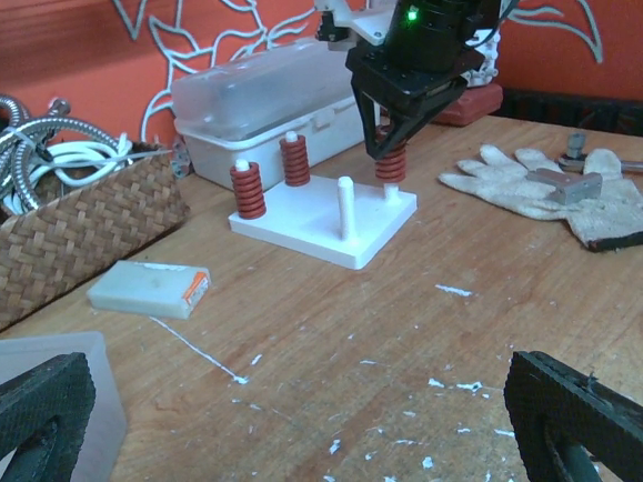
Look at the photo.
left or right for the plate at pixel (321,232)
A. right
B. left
A
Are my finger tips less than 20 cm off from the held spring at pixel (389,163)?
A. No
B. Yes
A
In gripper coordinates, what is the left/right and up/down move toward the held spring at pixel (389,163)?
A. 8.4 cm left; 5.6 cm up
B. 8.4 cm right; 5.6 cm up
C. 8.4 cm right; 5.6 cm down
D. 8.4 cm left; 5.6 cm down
C
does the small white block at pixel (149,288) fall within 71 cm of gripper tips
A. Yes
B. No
A
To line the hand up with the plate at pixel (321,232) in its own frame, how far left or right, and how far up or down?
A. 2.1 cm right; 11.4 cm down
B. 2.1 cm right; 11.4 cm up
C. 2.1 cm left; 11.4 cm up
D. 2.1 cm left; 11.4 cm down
A
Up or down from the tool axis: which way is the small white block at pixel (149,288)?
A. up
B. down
B
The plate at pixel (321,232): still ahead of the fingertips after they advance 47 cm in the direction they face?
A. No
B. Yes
A
